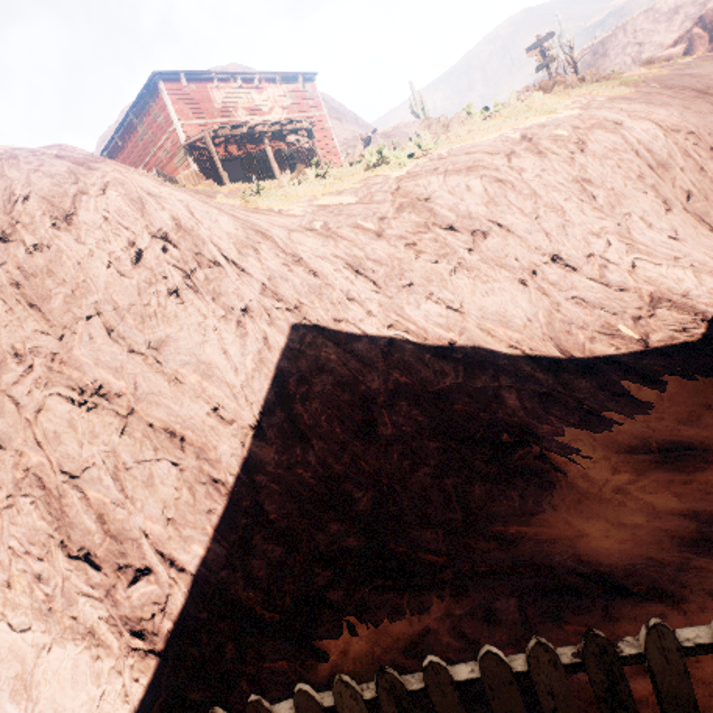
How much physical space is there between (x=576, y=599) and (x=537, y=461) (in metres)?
1.97

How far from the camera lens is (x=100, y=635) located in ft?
13.1

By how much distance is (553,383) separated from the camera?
277 inches

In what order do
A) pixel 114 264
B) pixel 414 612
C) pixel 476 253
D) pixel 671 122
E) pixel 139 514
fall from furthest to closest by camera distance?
pixel 671 122, pixel 476 253, pixel 114 264, pixel 139 514, pixel 414 612

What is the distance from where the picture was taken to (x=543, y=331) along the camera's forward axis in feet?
25.0

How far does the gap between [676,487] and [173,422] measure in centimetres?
515

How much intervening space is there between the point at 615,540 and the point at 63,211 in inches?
295

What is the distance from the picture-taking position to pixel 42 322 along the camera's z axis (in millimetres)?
5771

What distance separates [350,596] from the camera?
4.44m

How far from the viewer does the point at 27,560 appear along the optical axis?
4290mm

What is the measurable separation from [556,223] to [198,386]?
6343mm

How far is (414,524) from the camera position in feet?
16.5

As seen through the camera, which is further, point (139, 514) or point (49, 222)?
point (49, 222)

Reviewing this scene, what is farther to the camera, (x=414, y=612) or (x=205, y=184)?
(x=205, y=184)

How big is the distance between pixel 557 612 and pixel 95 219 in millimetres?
6910

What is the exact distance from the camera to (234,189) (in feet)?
53.8

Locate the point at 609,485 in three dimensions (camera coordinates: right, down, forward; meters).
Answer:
(2.53, 1.34, 5.31)

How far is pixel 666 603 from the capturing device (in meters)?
3.72

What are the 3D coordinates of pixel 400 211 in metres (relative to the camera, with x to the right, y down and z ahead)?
(0.68, -2.38, 8.69)

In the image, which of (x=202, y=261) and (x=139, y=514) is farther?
(x=202, y=261)

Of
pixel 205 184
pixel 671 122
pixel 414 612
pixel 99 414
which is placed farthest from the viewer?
pixel 205 184

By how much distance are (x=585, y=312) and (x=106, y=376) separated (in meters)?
6.71

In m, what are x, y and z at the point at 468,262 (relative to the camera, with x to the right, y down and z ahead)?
(1.67, -1.40, 8.05)
